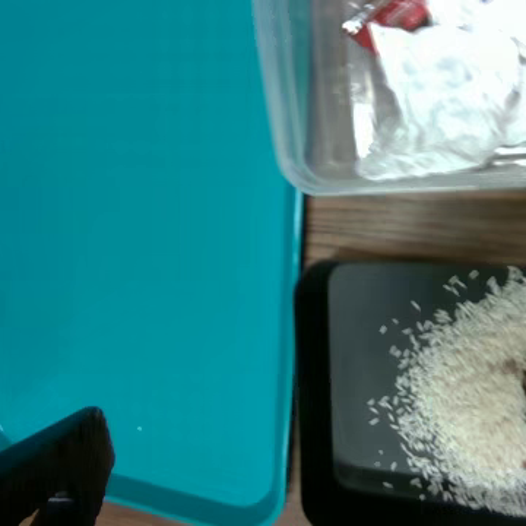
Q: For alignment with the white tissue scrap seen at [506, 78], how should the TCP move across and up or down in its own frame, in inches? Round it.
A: right 3 in, then up 2 in
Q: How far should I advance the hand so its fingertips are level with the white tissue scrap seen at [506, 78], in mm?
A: roughly 168 mm
